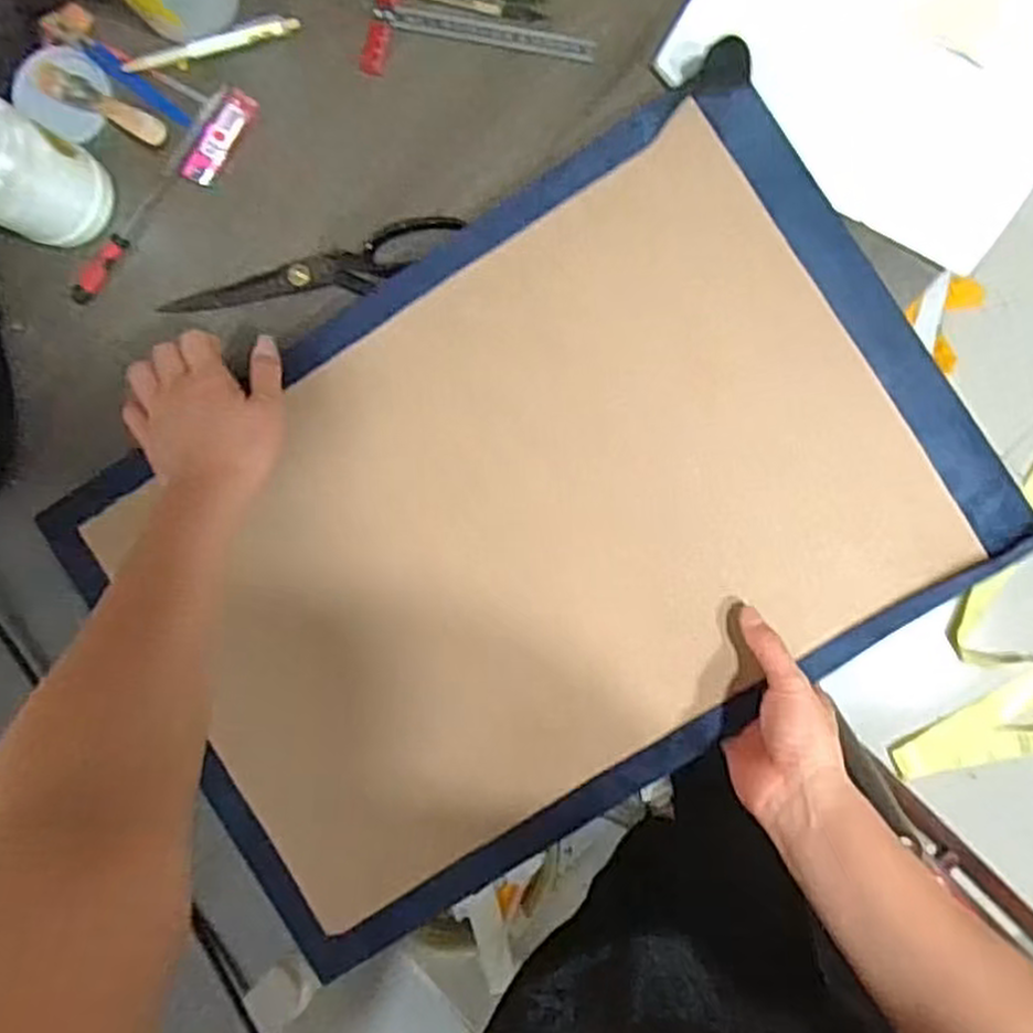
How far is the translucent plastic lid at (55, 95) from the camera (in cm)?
65.1
